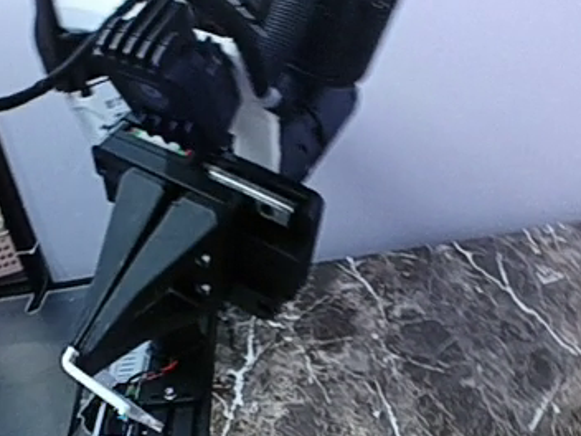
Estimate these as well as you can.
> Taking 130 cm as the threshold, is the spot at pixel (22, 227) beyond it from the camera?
No.
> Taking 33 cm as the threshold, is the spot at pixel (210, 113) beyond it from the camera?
No.
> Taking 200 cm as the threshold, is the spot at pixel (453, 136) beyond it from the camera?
No.
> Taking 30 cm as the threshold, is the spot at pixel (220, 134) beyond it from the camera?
No.
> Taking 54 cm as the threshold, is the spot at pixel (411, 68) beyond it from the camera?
Yes.
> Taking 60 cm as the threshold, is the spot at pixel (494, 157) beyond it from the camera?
Yes.
